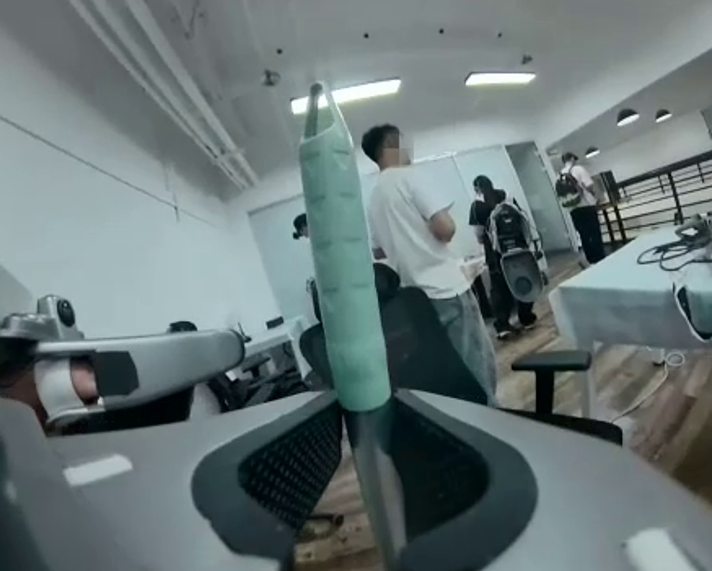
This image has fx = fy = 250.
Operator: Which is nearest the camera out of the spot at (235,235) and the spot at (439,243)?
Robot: spot at (439,243)
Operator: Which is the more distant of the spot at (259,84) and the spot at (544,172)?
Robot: spot at (544,172)
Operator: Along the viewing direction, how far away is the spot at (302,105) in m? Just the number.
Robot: 2.07
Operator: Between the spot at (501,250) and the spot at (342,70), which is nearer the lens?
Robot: spot at (501,250)
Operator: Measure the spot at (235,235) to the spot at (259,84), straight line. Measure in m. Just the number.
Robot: 1.95
